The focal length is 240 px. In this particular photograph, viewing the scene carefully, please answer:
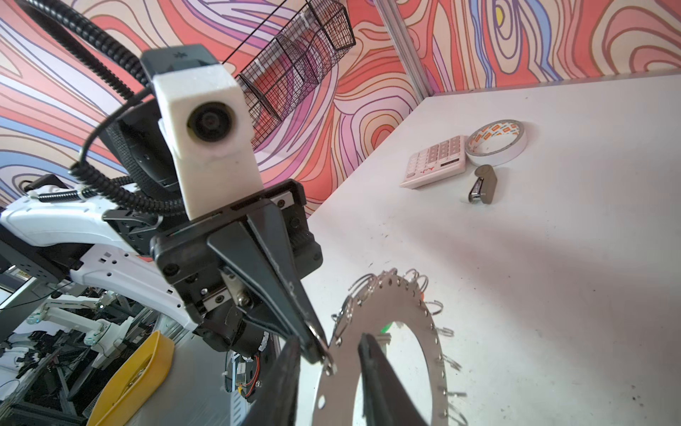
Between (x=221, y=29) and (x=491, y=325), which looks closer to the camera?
(x=491, y=325)

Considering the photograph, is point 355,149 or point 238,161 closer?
point 238,161

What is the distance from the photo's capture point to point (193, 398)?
20.82 inches

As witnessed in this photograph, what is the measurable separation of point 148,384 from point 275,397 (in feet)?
2.69

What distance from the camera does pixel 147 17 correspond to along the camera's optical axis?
51.9 cm

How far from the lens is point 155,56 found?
0.10m

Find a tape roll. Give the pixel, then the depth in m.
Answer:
[495, 142], 0.422 m

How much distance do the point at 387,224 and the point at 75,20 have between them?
46.6cm

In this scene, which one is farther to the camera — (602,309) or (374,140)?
(374,140)

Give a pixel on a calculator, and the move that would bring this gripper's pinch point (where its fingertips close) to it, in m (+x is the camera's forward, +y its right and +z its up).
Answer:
[435,162], offset (0.387, 0.221, 0.144)

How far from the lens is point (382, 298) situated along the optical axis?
0.14 m

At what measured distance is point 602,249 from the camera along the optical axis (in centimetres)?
25.7

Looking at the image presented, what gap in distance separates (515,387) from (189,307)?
30.3 centimetres

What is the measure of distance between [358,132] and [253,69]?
344mm

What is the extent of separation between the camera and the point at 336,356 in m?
0.11

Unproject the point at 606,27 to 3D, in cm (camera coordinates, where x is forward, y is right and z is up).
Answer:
(37.7, 44.3, 27.2)

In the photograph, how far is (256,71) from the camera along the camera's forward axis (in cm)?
59.2

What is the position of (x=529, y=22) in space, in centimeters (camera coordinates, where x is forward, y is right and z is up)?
(45.0, 38.4, 33.6)

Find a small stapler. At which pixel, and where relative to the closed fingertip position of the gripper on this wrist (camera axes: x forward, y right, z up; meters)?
(483, 185), offset (0.280, 0.248, 0.090)

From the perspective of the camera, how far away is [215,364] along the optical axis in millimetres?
558
